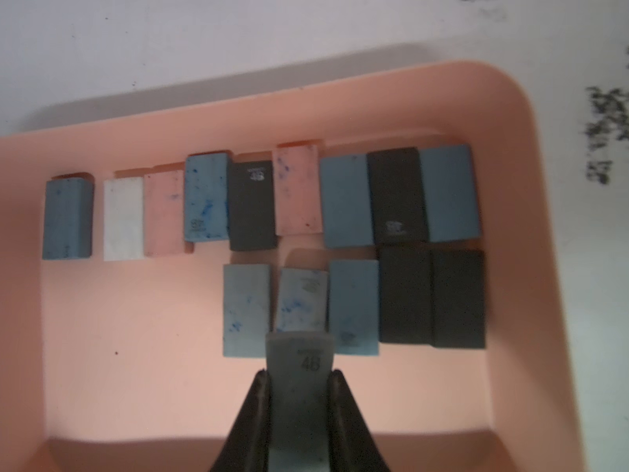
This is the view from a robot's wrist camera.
farther object (the point at x=427, y=383 | the point at x=268, y=359) = The point at x=427, y=383.
the point at x=389, y=124 depth from viewpoint = 14 cm.
the point at x=193, y=370 camera range = 15 cm.
camera range to the point at x=214, y=326 = 15 cm.
the point at x=193, y=370 ↔ the point at x=268, y=359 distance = 8 cm.
the point at x=389, y=124 to the point at x=373, y=16 straight line = 7 cm.
the point at x=399, y=149 z-depth = 14 cm.
